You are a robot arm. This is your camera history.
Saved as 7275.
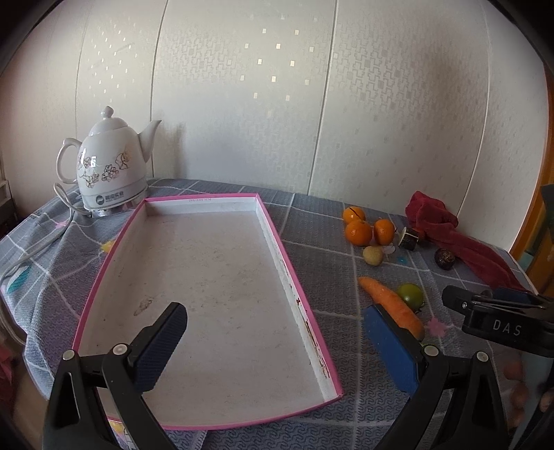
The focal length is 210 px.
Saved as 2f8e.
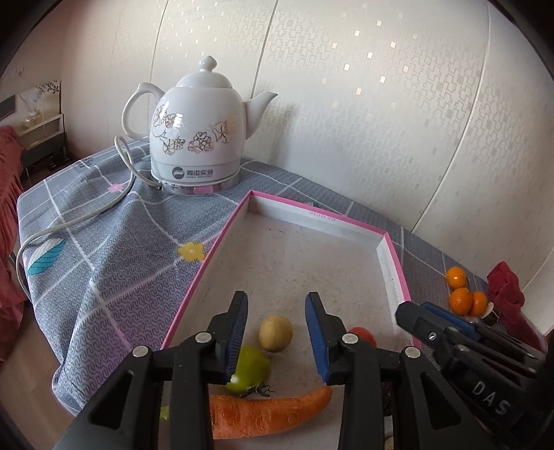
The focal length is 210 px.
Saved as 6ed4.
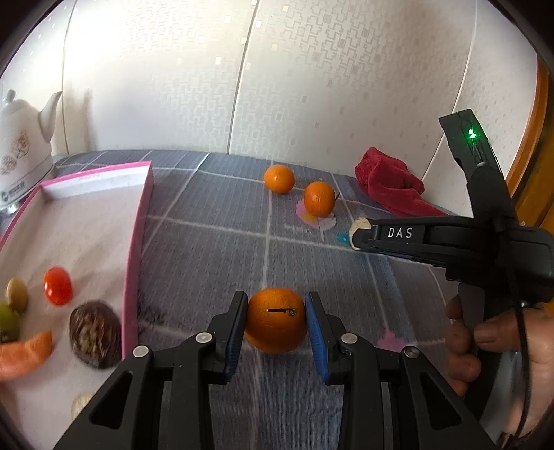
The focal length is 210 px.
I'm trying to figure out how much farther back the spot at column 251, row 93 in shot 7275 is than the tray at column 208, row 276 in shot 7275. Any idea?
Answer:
roughly 5.1in
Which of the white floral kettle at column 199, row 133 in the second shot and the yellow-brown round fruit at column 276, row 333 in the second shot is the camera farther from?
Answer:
the white floral kettle
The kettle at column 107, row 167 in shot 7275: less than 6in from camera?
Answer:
nope
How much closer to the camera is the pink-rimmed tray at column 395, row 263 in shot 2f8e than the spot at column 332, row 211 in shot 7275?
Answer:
6.7in
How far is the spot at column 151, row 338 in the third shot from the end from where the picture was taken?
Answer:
roughly 2.7in
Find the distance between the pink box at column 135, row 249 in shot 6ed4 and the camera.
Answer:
roughly 5.3in
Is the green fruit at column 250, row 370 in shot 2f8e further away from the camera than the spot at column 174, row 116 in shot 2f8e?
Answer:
nope
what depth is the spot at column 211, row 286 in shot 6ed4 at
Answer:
roughly 5.9in
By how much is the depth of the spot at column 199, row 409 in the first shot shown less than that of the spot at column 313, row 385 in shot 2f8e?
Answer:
0.9in
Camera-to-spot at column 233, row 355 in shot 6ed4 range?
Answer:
roughly 3.0in
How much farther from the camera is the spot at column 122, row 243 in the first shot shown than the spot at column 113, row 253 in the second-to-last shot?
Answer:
2.9in
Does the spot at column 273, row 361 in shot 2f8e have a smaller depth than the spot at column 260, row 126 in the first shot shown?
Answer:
yep
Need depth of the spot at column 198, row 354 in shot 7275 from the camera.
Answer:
roughly 5.6in
